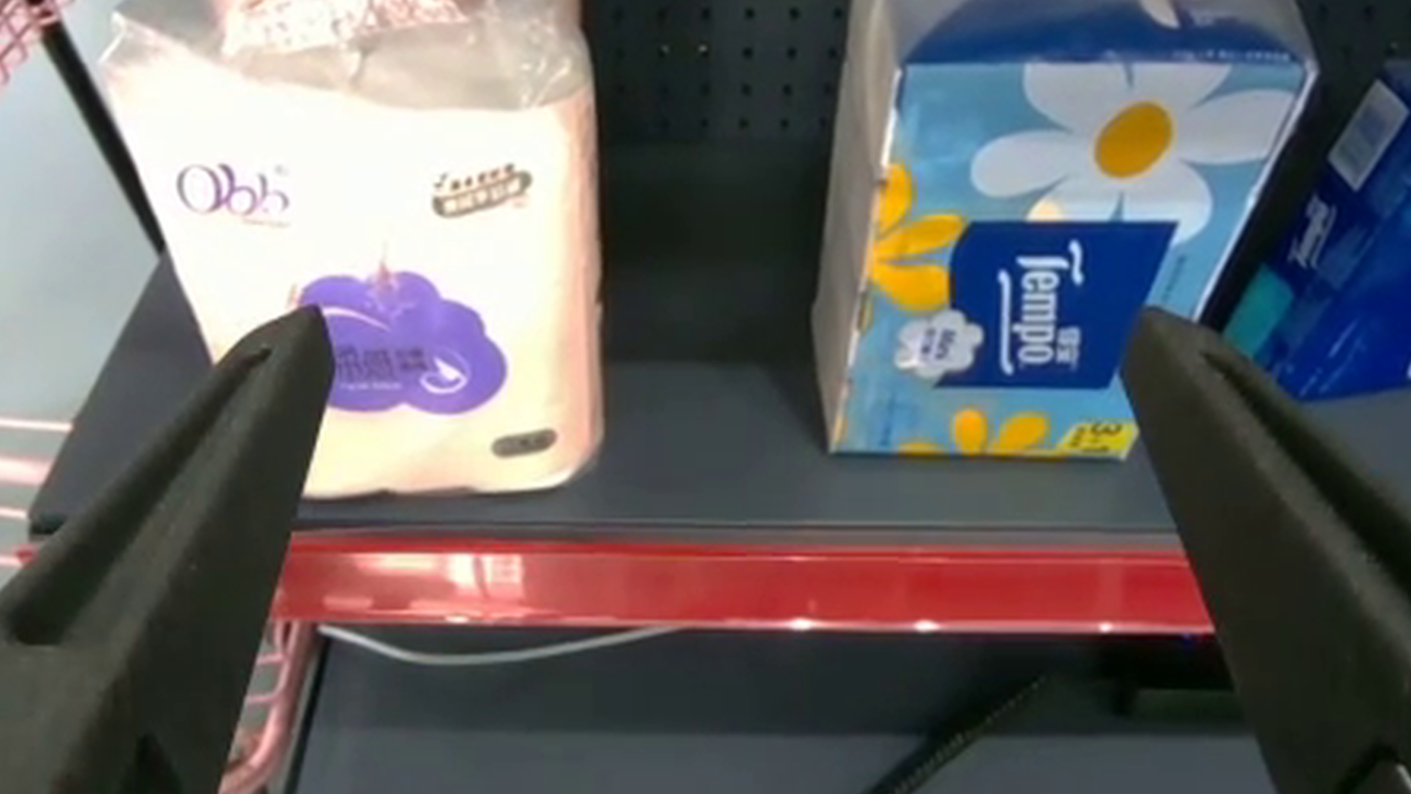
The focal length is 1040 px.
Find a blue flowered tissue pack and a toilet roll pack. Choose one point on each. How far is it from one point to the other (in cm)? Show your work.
Blue flowered tissue pack: at (1077, 80), depth ≈ 31.7 cm
Toilet roll pack: at (346, 74), depth ≈ 32.9 cm
Difference in the image plane ≈ 22.6 cm
Depth difference = 32.9 - 31.7 = 1.2 cm
Straight-line distance = sqrt(difference in the image plane^2 + depth difference^2) = sqrt(22.6^2 + 1.2^2) = 22.6 cm
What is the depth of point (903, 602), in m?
0.43
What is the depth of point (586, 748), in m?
0.77
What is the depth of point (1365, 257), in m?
0.41
